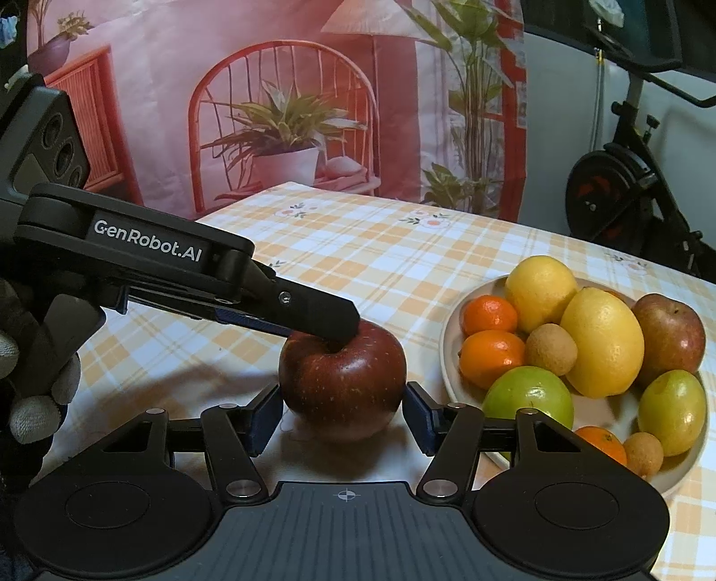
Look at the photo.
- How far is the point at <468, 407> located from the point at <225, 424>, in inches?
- ~2.8 inches
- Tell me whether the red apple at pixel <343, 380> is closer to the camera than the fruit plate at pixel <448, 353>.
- yes
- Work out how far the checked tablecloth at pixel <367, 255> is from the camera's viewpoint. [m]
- ~0.335 metres
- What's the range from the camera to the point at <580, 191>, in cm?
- ~103.8 centimetres
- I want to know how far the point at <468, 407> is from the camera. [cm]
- ~9.5 centimetres
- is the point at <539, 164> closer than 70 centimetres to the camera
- no
